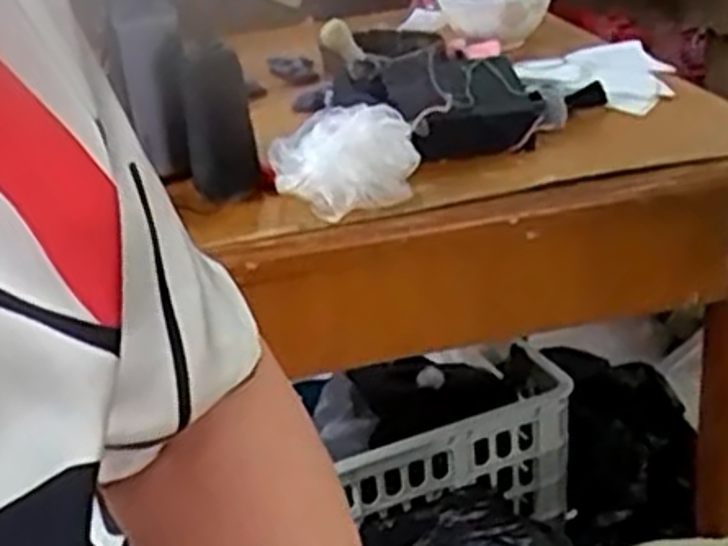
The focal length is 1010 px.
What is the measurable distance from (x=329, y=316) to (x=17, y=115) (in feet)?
1.669

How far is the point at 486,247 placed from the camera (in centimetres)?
69.6

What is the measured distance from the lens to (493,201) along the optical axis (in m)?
0.692

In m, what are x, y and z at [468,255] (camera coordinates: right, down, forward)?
(0.072, -0.012, 0.700)

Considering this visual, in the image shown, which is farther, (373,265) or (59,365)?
(373,265)

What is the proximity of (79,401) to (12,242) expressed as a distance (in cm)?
4.1

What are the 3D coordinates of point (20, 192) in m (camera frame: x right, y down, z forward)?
(-0.081, -0.019, 0.236)

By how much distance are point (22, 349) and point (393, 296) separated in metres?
0.506

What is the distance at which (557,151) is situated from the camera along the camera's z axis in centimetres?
74.9

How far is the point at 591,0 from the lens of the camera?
1488 millimetres

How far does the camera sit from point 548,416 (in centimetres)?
102.8

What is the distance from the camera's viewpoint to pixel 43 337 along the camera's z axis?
234mm

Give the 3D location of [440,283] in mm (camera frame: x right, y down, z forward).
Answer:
(54, 8, 718)

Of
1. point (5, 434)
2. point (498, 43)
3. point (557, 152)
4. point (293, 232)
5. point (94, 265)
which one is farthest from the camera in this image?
point (498, 43)

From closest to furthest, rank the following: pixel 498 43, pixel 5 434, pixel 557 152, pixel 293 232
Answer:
1. pixel 5 434
2. pixel 293 232
3. pixel 557 152
4. pixel 498 43

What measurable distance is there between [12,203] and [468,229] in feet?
1.583

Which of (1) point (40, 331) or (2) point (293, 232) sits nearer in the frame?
(1) point (40, 331)

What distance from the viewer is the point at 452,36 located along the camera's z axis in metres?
1.023

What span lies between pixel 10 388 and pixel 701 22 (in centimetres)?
141.8

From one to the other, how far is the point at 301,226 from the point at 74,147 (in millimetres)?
443

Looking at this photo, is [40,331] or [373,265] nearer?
[40,331]

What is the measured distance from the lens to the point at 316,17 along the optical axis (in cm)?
124.7

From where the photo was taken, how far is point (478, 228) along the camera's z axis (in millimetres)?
689
